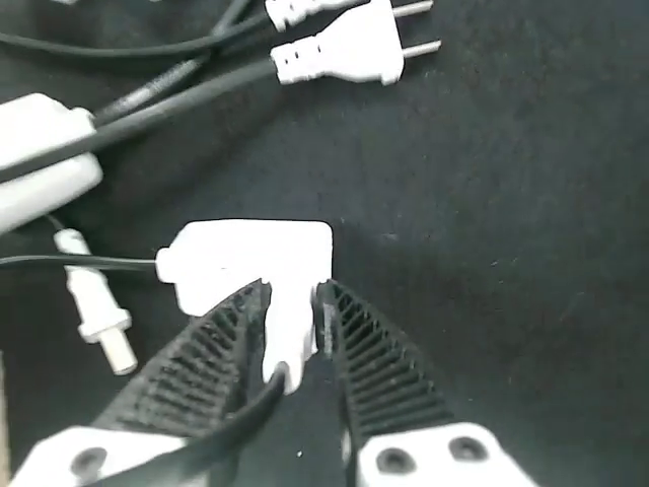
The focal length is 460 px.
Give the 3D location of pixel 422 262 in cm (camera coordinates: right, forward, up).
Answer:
(3.5, 15.8, -0.9)

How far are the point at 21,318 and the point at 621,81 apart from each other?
219mm

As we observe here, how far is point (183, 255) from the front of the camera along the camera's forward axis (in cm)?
13.5

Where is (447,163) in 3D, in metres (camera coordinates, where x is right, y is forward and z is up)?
(0.043, 0.153, 0.024)

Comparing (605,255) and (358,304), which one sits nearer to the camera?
(358,304)

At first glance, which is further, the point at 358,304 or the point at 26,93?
the point at 26,93

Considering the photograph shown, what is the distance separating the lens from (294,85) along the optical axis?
0.151m

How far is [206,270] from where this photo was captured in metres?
0.136

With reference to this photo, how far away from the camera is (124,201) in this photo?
0.160 meters

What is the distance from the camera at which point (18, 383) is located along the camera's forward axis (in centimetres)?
17.0

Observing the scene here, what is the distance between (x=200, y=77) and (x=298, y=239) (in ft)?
0.213

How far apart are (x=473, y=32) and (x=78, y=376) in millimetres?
180

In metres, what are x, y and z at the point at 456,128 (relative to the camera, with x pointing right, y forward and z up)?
(0.045, 0.151, 0.035)

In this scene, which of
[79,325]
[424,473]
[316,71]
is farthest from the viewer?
[79,325]

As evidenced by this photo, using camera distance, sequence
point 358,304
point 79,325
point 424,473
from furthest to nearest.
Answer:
point 79,325 > point 358,304 > point 424,473

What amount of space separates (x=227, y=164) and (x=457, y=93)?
0.079 meters

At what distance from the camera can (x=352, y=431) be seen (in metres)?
0.082

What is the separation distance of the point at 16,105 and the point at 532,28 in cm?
16.0

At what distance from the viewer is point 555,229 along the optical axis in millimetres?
154

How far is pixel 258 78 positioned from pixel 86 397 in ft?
0.426

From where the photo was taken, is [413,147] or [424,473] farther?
[413,147]

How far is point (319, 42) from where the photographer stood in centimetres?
13.8

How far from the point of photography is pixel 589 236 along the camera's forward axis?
15.4 centimetres
